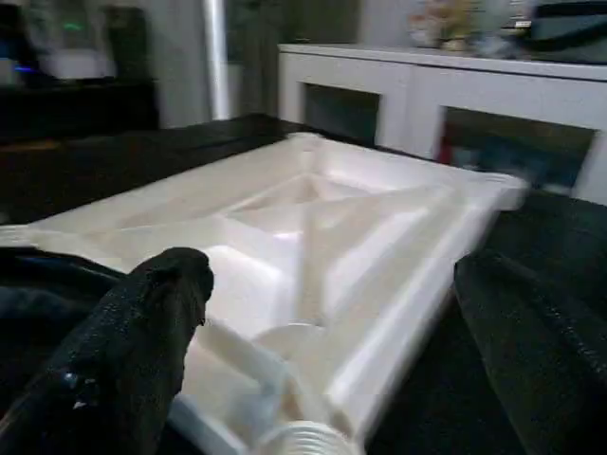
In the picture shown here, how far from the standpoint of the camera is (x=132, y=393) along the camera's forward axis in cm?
6.2

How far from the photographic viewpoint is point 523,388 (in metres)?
0.075

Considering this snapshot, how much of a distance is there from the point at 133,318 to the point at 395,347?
0.725 feet

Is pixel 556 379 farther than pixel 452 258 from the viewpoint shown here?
No

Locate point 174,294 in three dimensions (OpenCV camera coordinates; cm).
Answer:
(-2.7, 1.4, 8.0)

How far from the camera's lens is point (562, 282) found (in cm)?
39.7

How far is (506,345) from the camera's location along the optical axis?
8.0 cm

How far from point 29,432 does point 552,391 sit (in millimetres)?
85

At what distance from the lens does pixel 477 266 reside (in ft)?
0.306

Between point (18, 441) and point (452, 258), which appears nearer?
point (18, 441)

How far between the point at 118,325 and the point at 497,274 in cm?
8.2

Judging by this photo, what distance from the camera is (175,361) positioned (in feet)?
0.259

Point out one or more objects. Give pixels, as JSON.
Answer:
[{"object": "socket", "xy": [285, 336]}]

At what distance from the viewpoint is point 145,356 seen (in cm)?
6.7

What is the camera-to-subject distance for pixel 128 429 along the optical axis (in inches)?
2.40

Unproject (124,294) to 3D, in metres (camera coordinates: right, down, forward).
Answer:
(-0.034, 0.013, 0.072)

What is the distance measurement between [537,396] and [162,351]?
0.243 feet

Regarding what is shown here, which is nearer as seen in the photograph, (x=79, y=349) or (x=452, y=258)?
(x=79, y=349)
